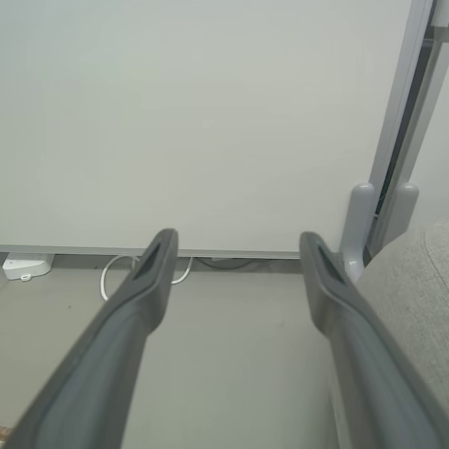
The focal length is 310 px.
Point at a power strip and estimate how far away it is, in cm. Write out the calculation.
Position in the image: (25, 264)
Endpoints: (2, 266), (51, 267)
Apparent size = sqrt((51 - 2)**2 + (267 - 266)**2) = 49 px
Real size ~ 10.3 cm
Depth = focal length * real size / apparent size = 310 * 10.3 / 49 = 65.2 cm
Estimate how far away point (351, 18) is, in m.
0.417
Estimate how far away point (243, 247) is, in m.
0.648
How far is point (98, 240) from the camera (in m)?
0.651
